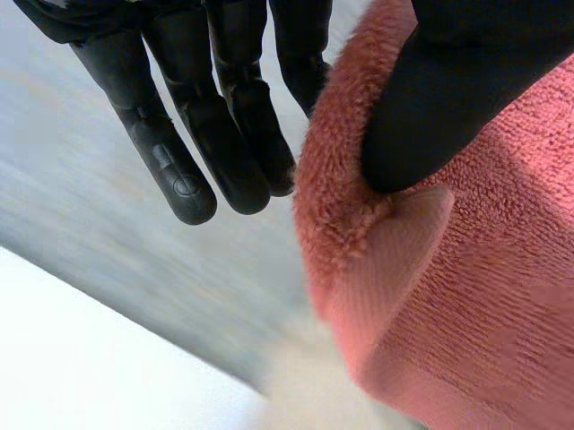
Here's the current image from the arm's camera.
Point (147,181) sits 50.3 cm from the camera.
